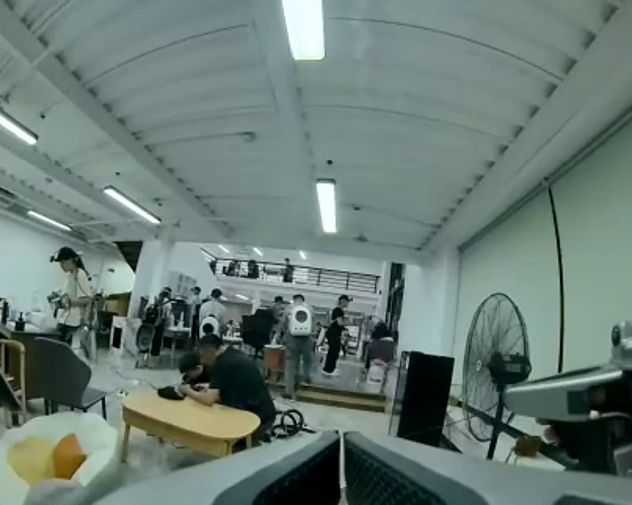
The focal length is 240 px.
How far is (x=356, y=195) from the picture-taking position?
329.4 centimetres

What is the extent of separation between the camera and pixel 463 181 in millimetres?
2499

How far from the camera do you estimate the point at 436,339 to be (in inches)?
119.54

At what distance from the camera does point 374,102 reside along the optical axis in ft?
6.233

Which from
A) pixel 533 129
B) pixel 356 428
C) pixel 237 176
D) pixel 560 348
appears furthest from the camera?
pixel 237 176

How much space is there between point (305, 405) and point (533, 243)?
3.608m

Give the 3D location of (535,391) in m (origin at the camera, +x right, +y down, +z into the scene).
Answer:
(0.182, 0.104, 0.124)

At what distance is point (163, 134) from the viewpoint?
2532mm

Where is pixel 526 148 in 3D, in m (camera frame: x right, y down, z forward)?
(1.734, -1.020, 1.607)

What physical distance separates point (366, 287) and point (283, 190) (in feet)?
9.557

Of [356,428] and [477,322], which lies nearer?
[477,322]

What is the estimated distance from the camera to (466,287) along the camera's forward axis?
113.98 inches

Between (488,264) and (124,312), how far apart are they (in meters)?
6.961

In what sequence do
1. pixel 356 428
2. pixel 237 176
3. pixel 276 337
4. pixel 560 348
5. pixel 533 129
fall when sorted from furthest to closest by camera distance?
1. pixel 276 337
2. pixel 237 176
3. pixel 356 428
4. pixel 533 129
5. pixel 560 348

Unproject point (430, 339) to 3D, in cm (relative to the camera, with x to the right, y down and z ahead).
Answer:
(180.4, 131.3, 327.0)

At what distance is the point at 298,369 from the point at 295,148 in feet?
10.747

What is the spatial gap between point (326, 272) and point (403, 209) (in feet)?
8.490

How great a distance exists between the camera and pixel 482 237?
2742 mm

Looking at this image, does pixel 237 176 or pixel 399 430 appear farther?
pixel 237 176

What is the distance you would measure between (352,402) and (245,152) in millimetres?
3867

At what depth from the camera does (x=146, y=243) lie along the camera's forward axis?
16.528ft

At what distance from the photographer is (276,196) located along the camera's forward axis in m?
3.666

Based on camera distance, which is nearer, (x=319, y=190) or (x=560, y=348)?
(x=560, y=348)
